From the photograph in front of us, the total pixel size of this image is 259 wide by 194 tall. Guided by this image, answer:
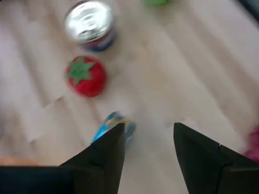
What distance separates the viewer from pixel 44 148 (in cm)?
30.2

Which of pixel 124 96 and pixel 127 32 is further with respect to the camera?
pixel 127 32

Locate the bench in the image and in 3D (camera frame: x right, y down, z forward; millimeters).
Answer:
(187,70), at (100, -46, 299)

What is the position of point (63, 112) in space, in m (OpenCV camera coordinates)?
(-0.116, 0.027, 0.313)

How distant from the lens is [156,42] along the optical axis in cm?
32.0

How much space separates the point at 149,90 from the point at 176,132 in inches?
7.96

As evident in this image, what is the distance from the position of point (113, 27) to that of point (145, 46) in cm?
6.6

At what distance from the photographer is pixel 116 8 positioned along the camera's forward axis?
13.81 inches

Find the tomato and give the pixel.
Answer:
(86, 76)

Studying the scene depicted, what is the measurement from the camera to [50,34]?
0.36 metres

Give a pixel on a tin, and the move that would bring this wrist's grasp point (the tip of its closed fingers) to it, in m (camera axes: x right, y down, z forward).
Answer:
(89, 24), offset (-0.081, -0.144, 0.191)

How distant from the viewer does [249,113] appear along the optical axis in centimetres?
26.7

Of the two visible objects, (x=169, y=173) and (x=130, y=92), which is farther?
(x=130, y=92)

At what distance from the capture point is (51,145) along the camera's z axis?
0.990 feet

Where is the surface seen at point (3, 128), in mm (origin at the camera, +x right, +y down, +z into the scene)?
(-230, 57, 323)

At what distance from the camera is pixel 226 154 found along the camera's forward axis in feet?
0.21

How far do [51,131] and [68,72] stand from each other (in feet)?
0.38

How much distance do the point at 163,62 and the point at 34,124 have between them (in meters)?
0.26

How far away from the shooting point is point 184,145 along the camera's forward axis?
3.43 inches
